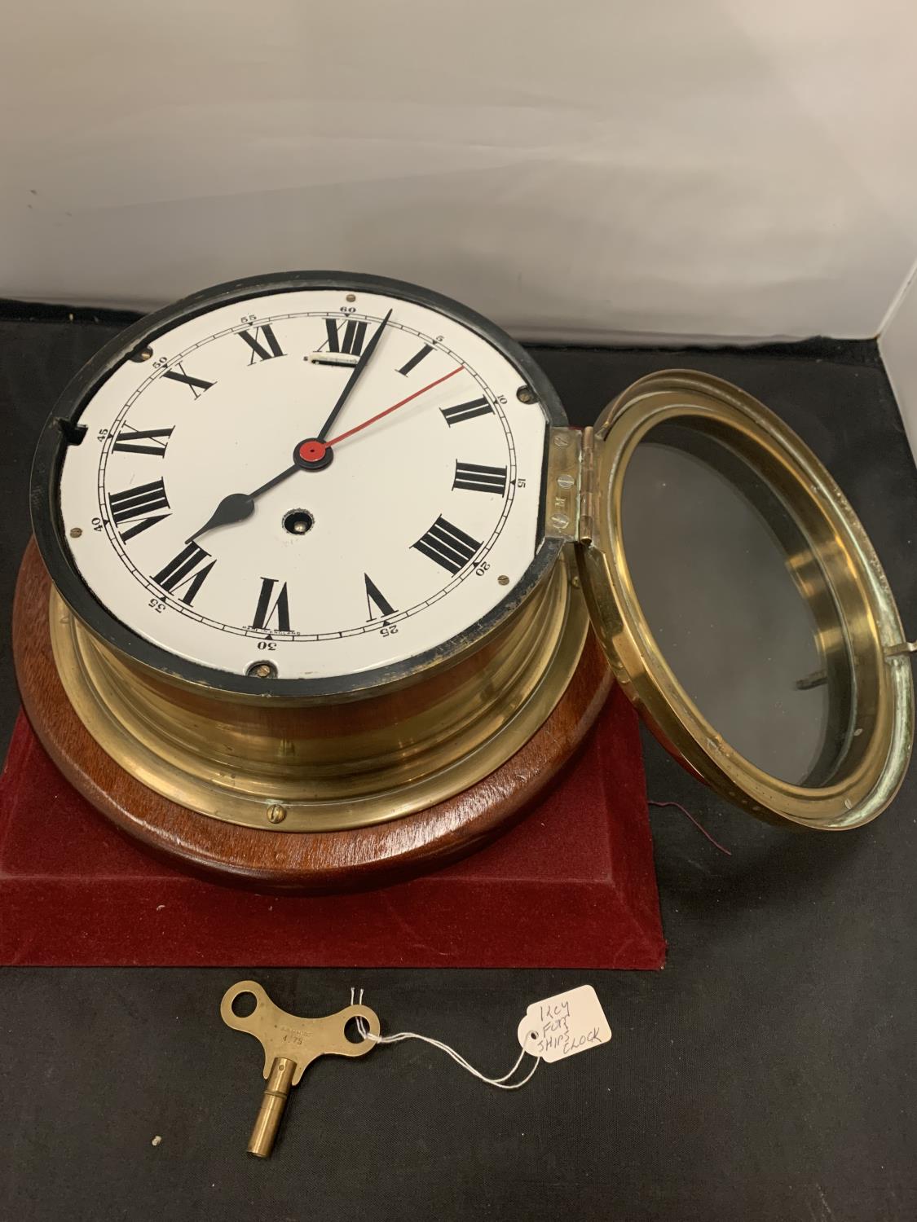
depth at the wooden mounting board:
54.5cm
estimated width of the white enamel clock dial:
19.6cm
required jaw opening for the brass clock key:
6.2cm
